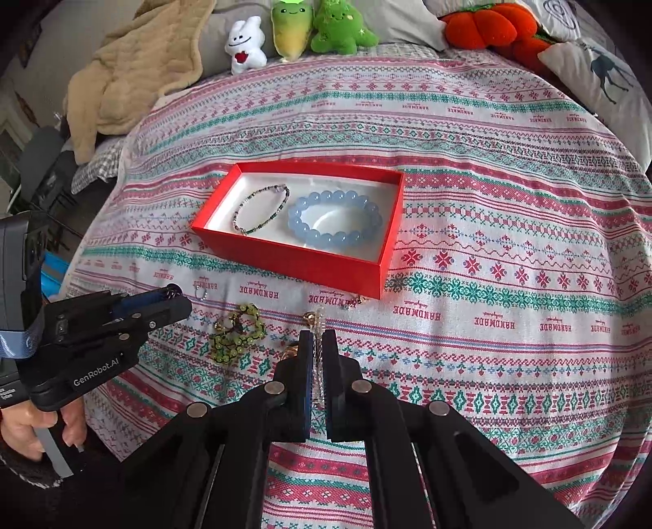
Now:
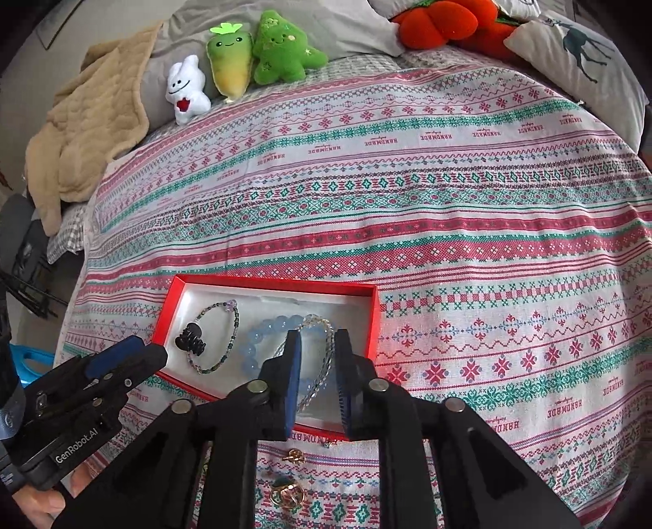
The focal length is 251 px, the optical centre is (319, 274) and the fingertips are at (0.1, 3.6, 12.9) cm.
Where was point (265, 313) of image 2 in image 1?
[312, 190]
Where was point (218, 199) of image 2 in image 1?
[274, 126]
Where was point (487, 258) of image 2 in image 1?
[489, 194]
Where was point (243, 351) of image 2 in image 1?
[291, 213]
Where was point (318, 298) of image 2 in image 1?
[357, 183]
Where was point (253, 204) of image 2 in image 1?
[306, 131]
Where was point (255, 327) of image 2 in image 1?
[303, 197]
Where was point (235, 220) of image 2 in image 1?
[289, 140]
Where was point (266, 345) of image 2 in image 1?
[310, 213]
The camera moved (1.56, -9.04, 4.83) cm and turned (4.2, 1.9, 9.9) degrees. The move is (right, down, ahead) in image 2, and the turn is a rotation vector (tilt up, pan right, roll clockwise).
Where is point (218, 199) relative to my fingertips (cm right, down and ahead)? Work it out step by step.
In image 1: (274, 126)
Lens distortion: too large to triangulate
Depth by eye ≈ 29.9 cm
Right of the camera ≈ -13.2 cm
Down from the camera ≈ -9.9 cm
From the fingertips = (right, down, depth) − fingertips = (-13.2, -9.9, 29.9) − (0.1, 3.6, 12.9) = (-13.3, -13.5, 17.0) cm
Would closing now pinch that exact spot? no
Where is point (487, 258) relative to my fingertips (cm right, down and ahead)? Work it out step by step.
In image 1: (489, 194)
Lens distortion: too large to triangulate
Depth by eye ≈ 18.9 cm
Right of the camera ≈ 15.2 cm
Down from the camera ≈ -1.5 cm
From the fingertips = (right, down, depth) − fingertips = (15.2, -1.5, 18.9) − (0.1, 3.6, 12.9) = (15.1, -5.1, 6.0) cm
Would closing now pinch that exact spot? no
